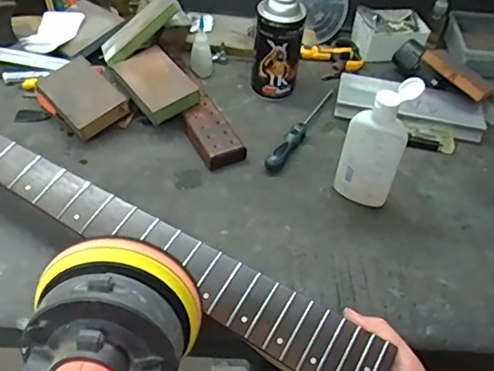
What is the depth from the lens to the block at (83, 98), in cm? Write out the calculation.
Edge pixels: (59, 69), (110, 125)
Actual span across the view ≈ 9.6 cm
Span in pixels = sqrt((110 - 59)^2 + (125 - 69)^2) = 76 px
Focal length ≈ 520 px
Depth = focal length * actual span / span in pixels = 520 * 9.6 / 76 = 65.7 cm
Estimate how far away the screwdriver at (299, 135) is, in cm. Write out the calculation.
Edge pixels: (335, 88), (267, 170)
Actual span across the view ≈ 14.0 cm
Span in pixels = sqrt((335 - 267)^2 + (170 - 88)^2) = 107 px
Depth = focal length * actual span / span in pixels = 520 * 14.0 / 107 = 68.0 cm
